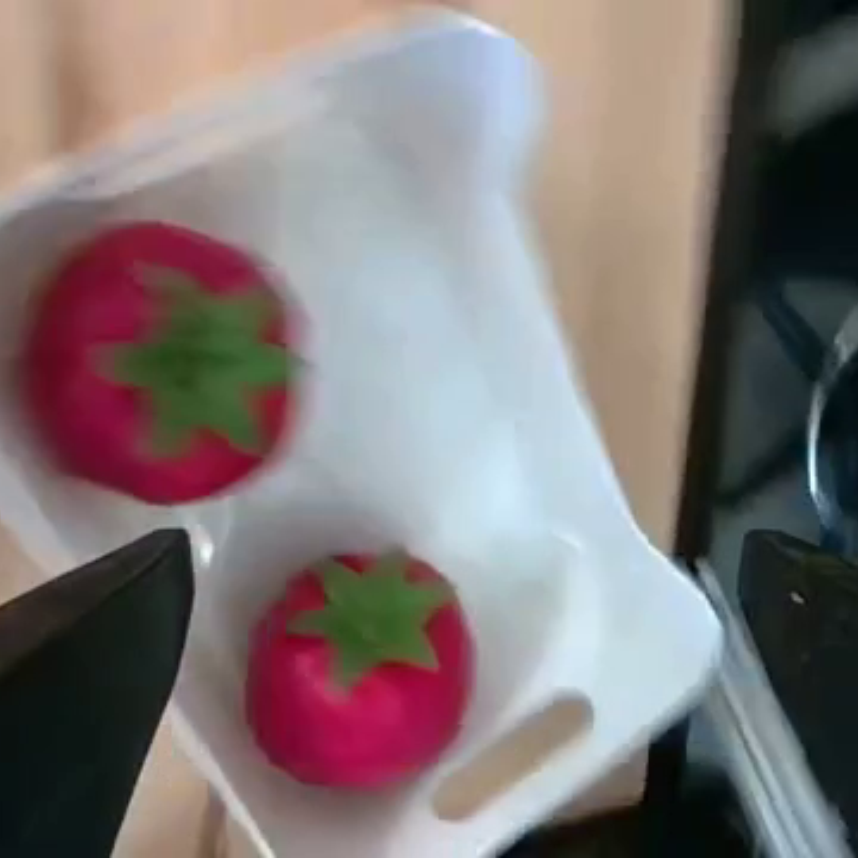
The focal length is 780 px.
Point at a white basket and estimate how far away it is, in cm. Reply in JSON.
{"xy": [344, 165], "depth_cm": 23.6}
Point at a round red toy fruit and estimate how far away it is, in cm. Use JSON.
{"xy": [361, 670], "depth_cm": 20.7}
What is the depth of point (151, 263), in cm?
16.5
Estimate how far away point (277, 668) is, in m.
0.212
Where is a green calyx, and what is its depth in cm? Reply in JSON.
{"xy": [201, 368], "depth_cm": 16.7}
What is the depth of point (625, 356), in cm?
29.1
